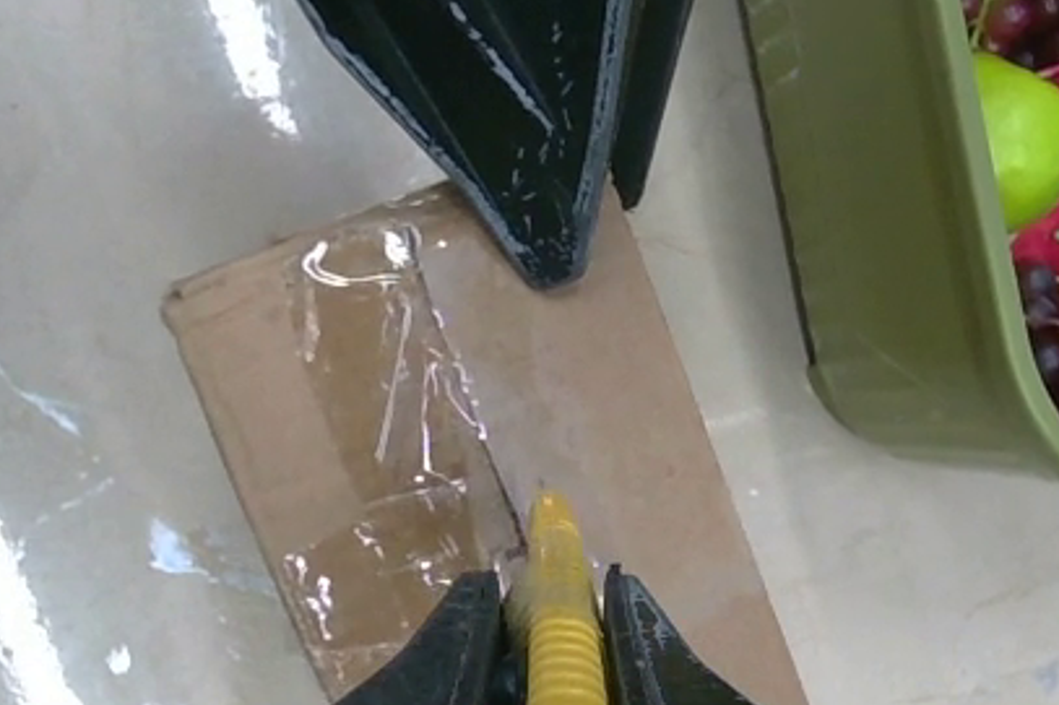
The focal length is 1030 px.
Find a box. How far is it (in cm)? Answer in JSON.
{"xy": [394, 394], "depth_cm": 21.6}
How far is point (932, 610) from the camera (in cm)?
51.5
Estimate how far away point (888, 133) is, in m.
0.369
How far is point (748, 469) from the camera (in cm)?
48.5
